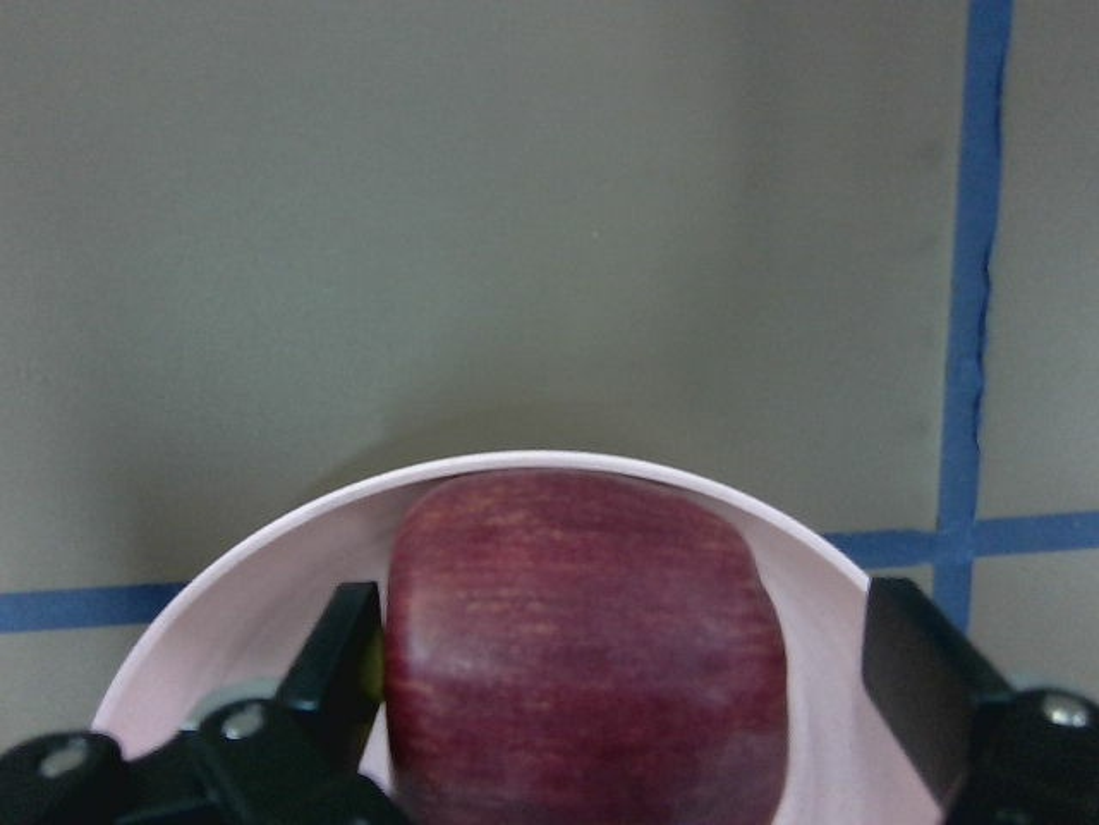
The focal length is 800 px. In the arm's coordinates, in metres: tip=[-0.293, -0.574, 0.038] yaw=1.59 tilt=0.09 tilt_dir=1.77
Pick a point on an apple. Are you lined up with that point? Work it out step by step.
Apple: pixel (582, 653)
Spot straight below the gripper: (621, 604)
Gap right in the picture ≈ -0.010 m
Gap up in the picture ≈ 0.007 m, after correcting for the viewing angle (in raw pixels, the point is below the landing spot)
Picture right, in the arm's axes = (cos(yaw), sin(yaw)) = (cos(1.59), sin(1.59)) = (-0.019, 1.000)
Picture up, in the arm's axes = (-sin(yaw), cos(yaw)) = (-1.000, -0.019)
Move = gap right * picture right + gap up * picture up = -0.010 * (-0.019, 1.000) + 0.007 * (-1.000, -0.019) = (-0.007, -0.010) m
Goal = tip + move = (-0.293, -0.574) + (-0.007, -0.010) = (-0.300, -0.584) m
Length of the move = sqrt((-0.007)^2 + (-0.010)^2) = 0.012 m
Lined up (within 0.02 m)? 0.012 < 0.02, so yes
